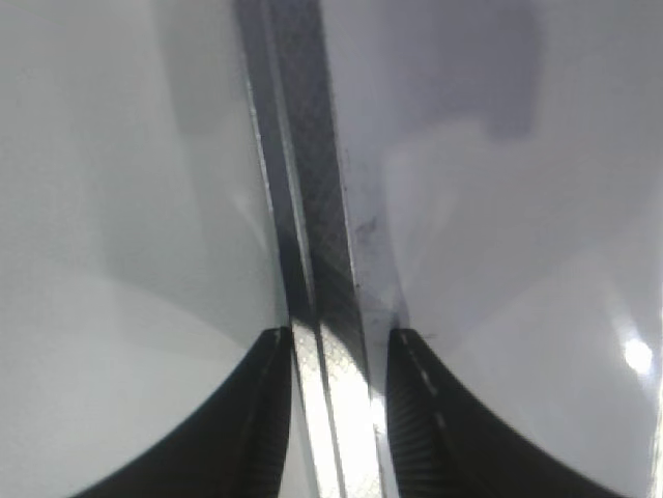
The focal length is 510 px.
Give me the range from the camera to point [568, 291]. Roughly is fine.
13 cm

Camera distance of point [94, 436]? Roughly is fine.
12 cm

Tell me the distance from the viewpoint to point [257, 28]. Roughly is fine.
10 cm

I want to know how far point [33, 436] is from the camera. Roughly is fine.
12 cm

